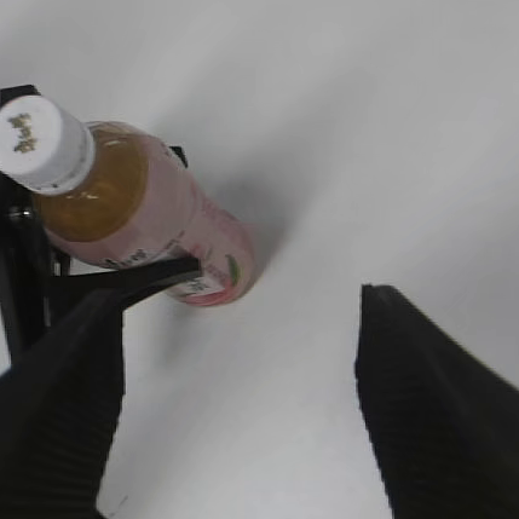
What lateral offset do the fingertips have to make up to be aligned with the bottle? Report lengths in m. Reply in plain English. Centering the tool tip on the bottle calls for a sideways translation of 0.044 m left.
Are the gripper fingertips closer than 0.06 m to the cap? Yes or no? No
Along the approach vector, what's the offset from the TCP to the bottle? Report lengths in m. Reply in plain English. Moving straight along its axis, the tool tip reaches the level of the bottle after 0.107 m.
